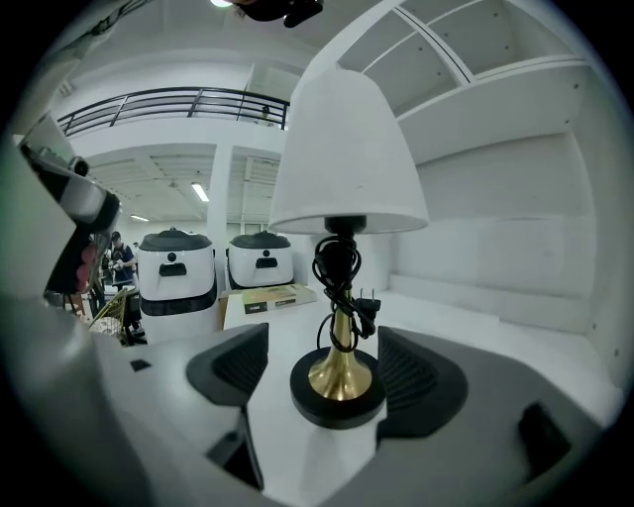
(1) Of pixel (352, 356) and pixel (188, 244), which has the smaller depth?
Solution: pixel (352, 356)
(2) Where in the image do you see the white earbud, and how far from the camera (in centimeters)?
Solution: not in frame
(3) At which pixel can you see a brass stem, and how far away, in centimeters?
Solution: (341, 347), 15.5 cm
